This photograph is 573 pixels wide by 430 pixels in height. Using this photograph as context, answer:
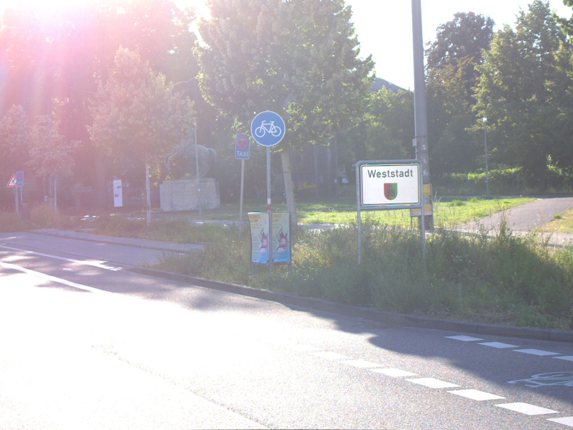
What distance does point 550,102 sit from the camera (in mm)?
78071

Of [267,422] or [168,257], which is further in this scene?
[168,257]

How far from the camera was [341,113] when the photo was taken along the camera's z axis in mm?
28051

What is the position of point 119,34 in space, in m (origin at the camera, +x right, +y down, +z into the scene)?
(-10.31, -11.03, 75.54)

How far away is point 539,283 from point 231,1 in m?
14.5

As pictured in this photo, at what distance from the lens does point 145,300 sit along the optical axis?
19453mm

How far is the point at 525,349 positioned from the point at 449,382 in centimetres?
247

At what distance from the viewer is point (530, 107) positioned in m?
79.1

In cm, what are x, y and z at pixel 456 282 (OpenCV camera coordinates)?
(227, 90, 1644)

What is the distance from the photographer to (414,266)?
58.0ft

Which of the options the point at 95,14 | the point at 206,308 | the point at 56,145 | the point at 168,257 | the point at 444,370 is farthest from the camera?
the point at 95,14

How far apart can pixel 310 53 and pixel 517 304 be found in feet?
44.3

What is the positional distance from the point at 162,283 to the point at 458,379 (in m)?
12.9

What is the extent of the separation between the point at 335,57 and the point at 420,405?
19092 mm

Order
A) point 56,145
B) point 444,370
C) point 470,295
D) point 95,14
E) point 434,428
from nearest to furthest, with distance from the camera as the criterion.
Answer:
point 434,428
point 444,370
point 470,295
point 56,145
point 95,14

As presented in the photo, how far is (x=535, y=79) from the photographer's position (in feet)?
255

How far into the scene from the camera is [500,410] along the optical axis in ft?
29.7

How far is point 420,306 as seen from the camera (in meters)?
15.3

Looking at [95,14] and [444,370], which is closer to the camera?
[444,370]

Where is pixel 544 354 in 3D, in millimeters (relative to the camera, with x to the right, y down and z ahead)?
(2572, 1378, 12244)

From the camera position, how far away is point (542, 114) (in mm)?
79013

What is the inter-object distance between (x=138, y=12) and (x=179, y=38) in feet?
10.2

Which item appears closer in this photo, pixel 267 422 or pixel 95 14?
pixel 267 422
